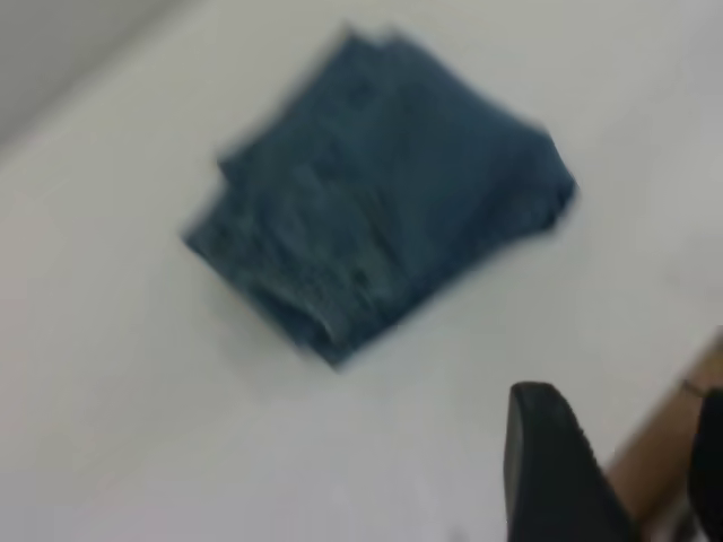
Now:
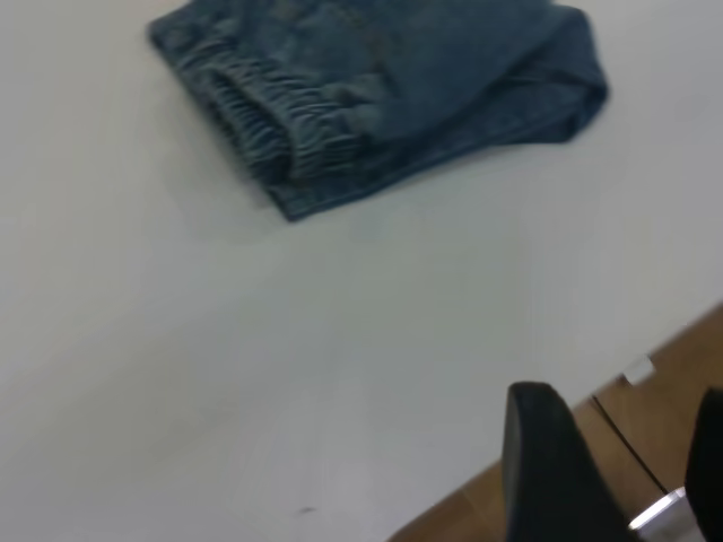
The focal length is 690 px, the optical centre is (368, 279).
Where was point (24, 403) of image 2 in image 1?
out of view
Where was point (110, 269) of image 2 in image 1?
[212, 467]
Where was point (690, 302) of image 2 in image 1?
[696, 349]
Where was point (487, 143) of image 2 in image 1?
[484, 258]
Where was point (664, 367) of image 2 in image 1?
[688, 416]
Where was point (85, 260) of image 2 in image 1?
[190, 465]
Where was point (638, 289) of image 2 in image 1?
[648, 351]
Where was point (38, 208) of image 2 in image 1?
[141, 431]
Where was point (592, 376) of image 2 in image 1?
[628, 442]
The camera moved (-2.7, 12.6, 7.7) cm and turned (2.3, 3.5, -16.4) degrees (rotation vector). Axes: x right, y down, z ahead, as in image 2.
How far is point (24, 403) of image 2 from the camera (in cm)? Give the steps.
Same point in image 1: out of view, so can't triangulate
Depth ≈ 40.1 cm
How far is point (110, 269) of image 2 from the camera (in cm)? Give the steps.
Same point in image 1: (212, 467)
Lens distortion: small
Without the rotation = (212, 467) rotated by (-2.3, -3.5, 16.4) degrees = (113, 441)
Shift in y = 441 − 269 = 172 px
Pixels from centre = 441 − 279 = 162 px
Depth = (focal length × move down − pixels from centre × move ahead) / shift = (690 × 12.6 − 162 × 7.7) / 172 = (8694 − 1247.4) / 172 = 7446.6 / 172 = 43.3 cm
